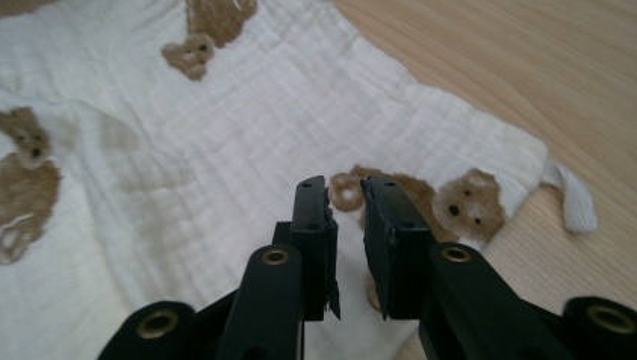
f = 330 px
* **camera proximity the cloth seen at x=224, y=135 vs point x=43, y=18:** the cloth seen at x=224, y=135
* **distance from camera to point x=382, y=338:** 11.8 centimeters
* **camera-to-small white tag seen at x=575, y=198 distance:** 14.2 centimeters
* **sensor-to-point x=70, y=319 distance:** 12.5 centimeters
* **point x=474, y=245 depth estimate:** 13.3 centimeters
